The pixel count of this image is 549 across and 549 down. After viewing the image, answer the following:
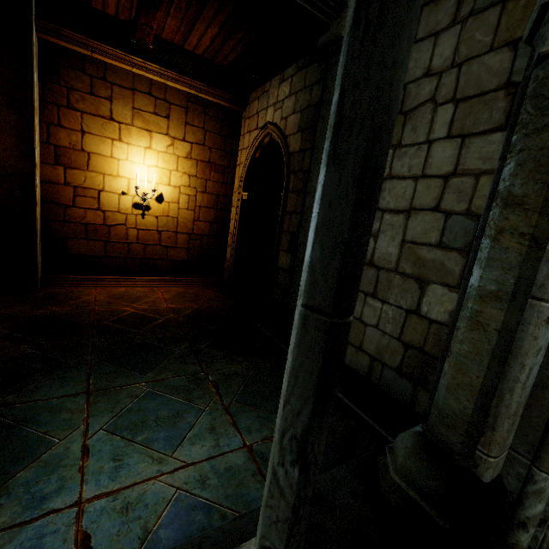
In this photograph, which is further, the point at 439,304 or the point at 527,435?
the point at 439,304

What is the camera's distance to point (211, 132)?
666 cm

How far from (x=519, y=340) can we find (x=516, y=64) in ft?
8.62

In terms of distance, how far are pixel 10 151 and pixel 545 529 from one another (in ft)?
24.6

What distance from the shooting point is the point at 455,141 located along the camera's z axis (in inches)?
107

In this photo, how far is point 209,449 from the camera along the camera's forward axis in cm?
241

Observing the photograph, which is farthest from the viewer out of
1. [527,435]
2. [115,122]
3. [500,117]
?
[115,122]

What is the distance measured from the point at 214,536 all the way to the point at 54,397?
257 centimetres

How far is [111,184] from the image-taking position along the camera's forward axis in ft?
19.4

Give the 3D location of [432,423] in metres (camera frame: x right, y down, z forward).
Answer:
(0.77, 0.73, 1.34)

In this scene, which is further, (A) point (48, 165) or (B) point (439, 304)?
(A) point (48, 165)

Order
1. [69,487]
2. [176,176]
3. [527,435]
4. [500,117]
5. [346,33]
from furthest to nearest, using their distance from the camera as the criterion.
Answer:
[176,176], [500,117], [69,487], [527,435], [346,33]

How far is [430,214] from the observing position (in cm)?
292

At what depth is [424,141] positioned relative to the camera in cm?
300

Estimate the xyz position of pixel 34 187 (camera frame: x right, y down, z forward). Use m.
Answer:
(-4.38, -1.59, 5.01)

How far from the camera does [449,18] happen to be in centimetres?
280

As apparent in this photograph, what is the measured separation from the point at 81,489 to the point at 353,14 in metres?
2.88

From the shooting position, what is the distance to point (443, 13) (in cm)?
286

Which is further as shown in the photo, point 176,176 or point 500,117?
point 176,176

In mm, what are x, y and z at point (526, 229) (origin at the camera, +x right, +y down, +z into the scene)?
(961, -172, 1048)

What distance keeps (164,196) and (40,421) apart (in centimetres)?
515

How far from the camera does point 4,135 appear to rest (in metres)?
4.66

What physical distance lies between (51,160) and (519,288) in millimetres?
7138
